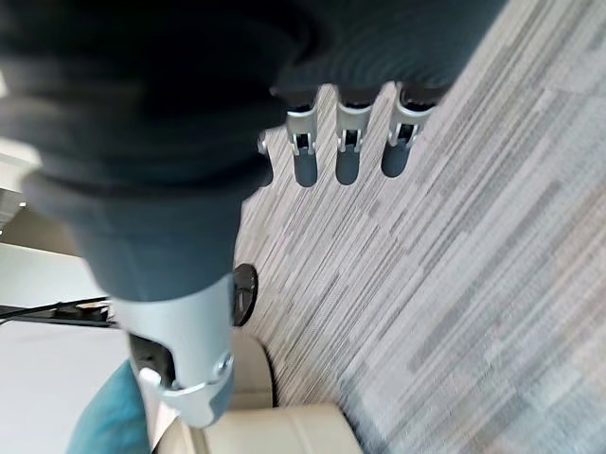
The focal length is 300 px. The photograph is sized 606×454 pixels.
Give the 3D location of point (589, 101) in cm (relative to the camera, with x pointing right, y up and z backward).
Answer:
(54.6, 25.6, -53.5)

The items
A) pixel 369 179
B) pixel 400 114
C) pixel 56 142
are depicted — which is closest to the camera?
pixel 56 142

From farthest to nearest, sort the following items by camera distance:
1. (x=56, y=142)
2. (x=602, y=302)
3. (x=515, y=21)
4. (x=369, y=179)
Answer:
(x=369, y=179)
(x=515, y=21)
(x=602, y=302)
(x=56, y=142)

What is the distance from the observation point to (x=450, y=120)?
75.4 cm

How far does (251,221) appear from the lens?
5.098ft

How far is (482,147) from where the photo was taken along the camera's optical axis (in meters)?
0.674

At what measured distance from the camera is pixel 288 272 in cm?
118.6

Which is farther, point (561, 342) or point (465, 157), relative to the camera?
point (465, 157)

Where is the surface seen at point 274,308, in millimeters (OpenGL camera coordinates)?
(-60, -272, -1209)

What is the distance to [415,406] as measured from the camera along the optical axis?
665mm

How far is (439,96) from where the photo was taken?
0.085 metres

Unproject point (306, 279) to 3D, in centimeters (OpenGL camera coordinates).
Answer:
(6.3, -13.7, -108.1)

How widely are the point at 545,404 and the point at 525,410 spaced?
0.113ft

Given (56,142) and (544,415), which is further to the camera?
(544,415)

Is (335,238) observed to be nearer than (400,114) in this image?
No

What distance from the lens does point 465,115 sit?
72.4 centimetres

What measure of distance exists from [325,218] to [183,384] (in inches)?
40.30

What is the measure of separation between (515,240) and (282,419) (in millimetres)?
604

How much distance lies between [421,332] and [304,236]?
57.1 cm

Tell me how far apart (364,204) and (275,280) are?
0.519 meters

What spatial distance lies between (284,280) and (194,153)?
3.810 feet

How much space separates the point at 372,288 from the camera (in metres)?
0.829

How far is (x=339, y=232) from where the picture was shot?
99.3cm
